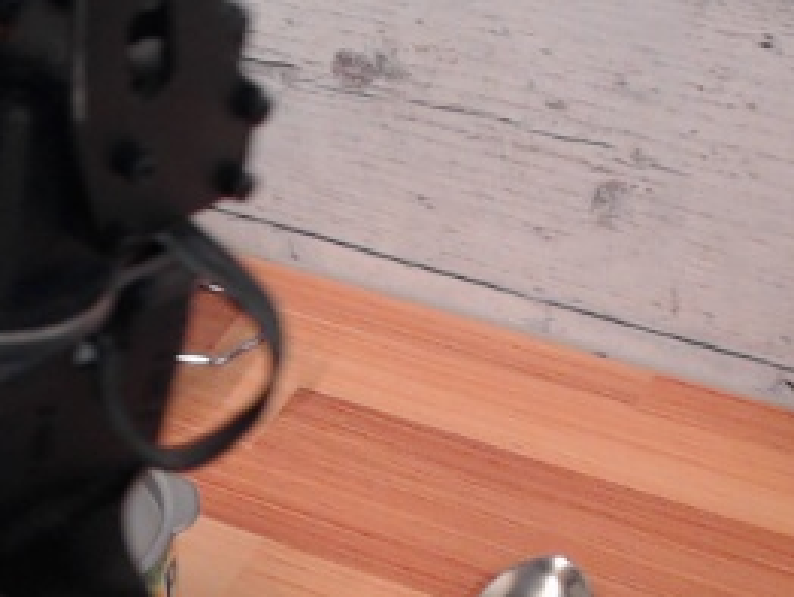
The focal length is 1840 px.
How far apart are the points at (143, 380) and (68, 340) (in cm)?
3.4
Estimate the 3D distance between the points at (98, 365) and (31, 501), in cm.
2.5
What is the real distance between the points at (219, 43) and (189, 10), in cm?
1.1
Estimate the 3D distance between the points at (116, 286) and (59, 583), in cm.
4.6
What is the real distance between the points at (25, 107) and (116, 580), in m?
0.08
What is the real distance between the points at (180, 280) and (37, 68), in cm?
5.4
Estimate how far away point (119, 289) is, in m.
0.27
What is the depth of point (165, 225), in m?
0.25
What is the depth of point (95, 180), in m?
0.23
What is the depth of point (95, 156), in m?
0.23
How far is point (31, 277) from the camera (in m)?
0.25
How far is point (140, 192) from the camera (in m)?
0.24
